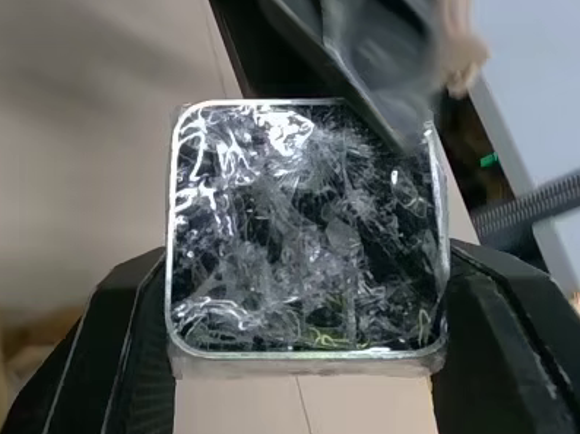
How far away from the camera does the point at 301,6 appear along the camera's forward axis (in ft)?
0.290

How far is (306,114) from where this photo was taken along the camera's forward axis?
9.3cm

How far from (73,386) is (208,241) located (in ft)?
0.104

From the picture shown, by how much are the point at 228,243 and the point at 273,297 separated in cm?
1.1

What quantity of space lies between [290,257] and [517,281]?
31 mm

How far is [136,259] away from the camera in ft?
0.296

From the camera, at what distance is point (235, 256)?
0.088m

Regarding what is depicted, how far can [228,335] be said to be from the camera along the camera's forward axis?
8.3cm

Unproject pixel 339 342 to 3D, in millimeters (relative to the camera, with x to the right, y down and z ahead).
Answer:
(7, 18, 83)

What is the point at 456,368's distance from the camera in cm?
8.0

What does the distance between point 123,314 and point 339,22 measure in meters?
0.054

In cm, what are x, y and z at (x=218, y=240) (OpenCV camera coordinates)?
(-1.1, 0.4, 8.8)

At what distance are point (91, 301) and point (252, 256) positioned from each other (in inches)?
0.97

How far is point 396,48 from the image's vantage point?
9.2 centimetres

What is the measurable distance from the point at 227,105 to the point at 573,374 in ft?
0.202

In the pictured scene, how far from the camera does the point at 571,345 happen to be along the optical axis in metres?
0.067

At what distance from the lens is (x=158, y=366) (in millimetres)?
79

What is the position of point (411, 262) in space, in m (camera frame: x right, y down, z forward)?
(0.018, 0.007, 0.087)
